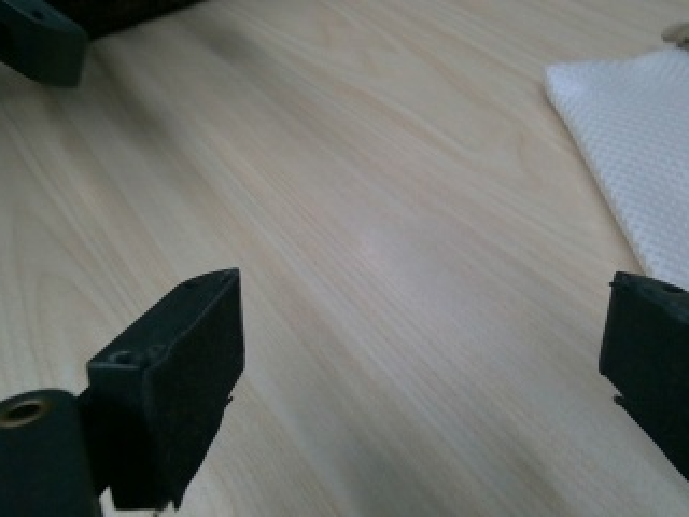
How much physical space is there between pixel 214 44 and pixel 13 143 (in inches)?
4.46

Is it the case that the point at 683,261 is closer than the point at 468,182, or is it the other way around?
the point at 683,261

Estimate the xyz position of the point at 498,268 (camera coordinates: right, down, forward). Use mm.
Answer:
(53, 3, 157)

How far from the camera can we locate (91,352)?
0.514ft

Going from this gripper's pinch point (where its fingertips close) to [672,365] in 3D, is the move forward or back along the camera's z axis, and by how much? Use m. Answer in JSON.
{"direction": "back", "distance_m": 0.041}

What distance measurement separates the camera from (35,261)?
18.4 centimetres

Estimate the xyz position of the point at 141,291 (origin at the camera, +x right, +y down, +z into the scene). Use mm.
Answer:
(-71, 12, 169)

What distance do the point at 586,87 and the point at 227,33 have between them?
19.9 centimetres

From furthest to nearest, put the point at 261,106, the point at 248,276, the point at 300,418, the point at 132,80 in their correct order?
1. the point at 132,80
2. the point at 261,106
3. the point at 248,276
4. the point at 300,418

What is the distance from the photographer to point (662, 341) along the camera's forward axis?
0.073 m

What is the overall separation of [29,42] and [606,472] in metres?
0.226

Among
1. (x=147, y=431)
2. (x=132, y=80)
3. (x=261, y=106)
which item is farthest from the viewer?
(x=132, y=80)

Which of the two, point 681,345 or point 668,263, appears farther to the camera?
point 668,263

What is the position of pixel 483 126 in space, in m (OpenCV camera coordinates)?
(0.061, -0.058, 0.202)

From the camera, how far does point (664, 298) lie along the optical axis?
74mm

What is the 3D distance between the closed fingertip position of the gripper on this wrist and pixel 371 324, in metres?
0.042

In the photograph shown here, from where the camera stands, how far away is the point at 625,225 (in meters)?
0.154

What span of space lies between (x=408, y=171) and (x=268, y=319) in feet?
0.273

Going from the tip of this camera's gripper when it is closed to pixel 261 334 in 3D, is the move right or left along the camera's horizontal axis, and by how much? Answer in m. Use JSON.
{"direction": "left", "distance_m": 0.043}

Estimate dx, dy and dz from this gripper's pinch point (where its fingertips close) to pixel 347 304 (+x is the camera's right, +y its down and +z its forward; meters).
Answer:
(-0.015, 0.009, 0.044)

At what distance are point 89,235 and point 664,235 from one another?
0.209m

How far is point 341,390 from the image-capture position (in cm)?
13.8

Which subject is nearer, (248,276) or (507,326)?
(507,326)

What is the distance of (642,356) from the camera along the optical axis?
0.078 meters

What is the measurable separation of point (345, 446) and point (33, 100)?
245 mm

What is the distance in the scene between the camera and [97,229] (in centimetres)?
19.0

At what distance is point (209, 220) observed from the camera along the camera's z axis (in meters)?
0.186
